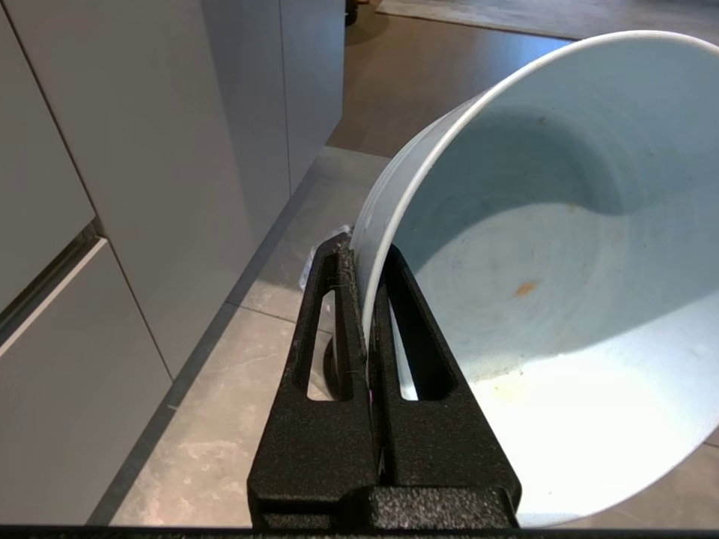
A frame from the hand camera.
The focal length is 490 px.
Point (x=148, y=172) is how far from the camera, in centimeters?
roughly 55.2 cm
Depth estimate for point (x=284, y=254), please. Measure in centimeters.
roughly 110.0 cm
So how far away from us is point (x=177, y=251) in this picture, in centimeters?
roughly 65.9 cm
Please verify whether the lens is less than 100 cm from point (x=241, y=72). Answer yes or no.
yes
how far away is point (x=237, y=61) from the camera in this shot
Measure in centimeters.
roughly 68.3 cm
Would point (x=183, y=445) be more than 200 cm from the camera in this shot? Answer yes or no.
no
